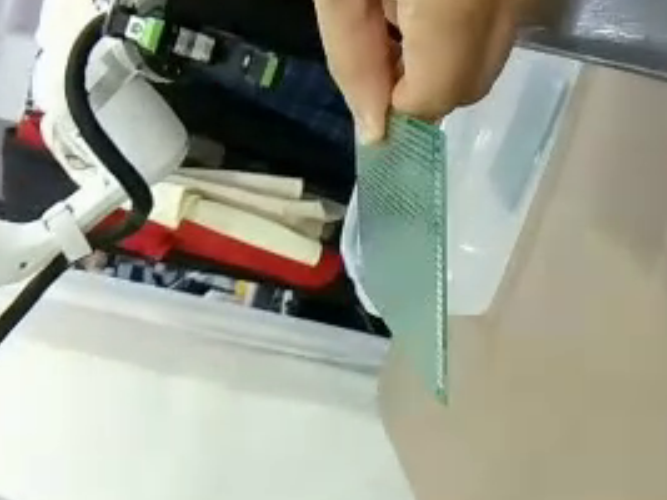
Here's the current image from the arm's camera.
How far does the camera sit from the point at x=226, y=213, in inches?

80in, roughly.

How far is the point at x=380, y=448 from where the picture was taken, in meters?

2.09m.

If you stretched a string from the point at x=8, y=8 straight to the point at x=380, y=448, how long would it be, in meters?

Approximately 5.17m.

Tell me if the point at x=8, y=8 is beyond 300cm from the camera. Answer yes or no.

Yes.

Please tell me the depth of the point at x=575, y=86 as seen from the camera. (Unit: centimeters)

70cm, roughly.

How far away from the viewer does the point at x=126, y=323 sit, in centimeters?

Somewhere near 215cm.

